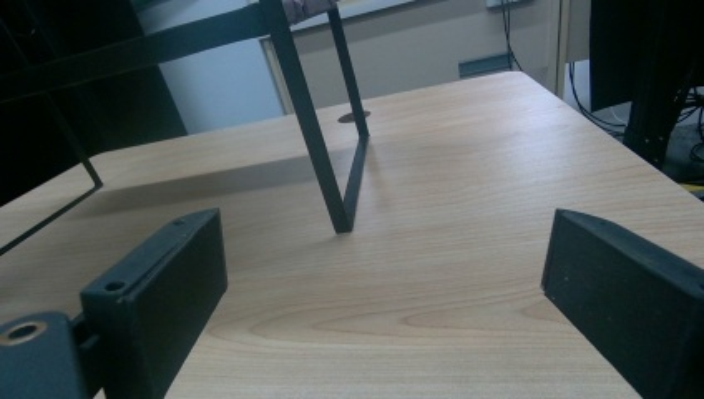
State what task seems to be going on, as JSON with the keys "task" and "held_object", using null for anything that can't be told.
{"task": null, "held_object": null}

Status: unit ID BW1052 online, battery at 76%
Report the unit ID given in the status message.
BW1052

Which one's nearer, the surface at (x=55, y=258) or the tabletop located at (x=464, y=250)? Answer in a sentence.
The tabletop located at (x=464, y=250) is the nearer one.

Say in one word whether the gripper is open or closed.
Open

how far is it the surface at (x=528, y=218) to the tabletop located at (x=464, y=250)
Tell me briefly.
Around 4.5 centimetres, point to point.

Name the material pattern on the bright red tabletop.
The tabletop is light brown, with a wood-grain pattern.

